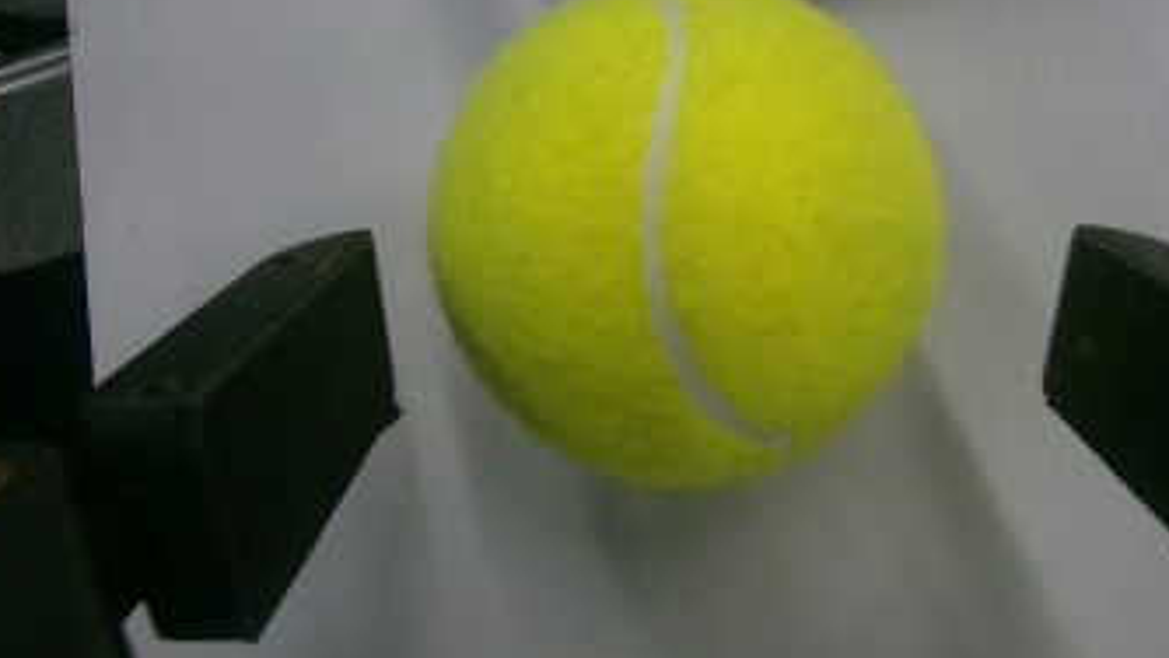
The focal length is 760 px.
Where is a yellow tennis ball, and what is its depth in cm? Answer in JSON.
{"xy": [687, 208], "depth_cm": 7.7}
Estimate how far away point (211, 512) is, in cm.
6.3
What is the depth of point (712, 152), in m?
0.077
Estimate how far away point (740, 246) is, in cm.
7.7
